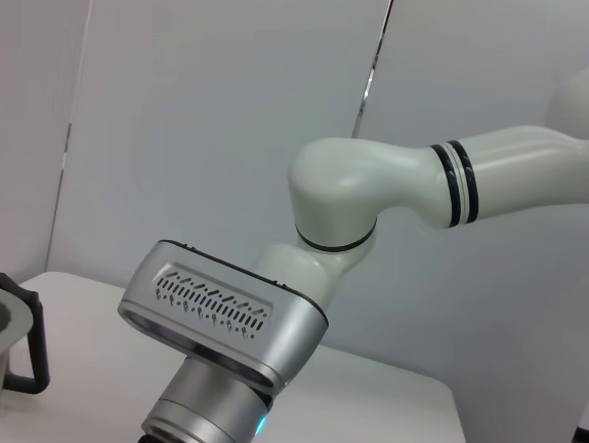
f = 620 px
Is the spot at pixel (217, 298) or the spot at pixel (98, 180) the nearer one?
the spot at pixel (217, 298)
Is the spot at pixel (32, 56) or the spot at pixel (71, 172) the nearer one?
the spot at pixel (32, 56)
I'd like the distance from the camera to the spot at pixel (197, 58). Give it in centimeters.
82 centimeters
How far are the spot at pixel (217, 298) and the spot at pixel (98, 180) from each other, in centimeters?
56 centimeters
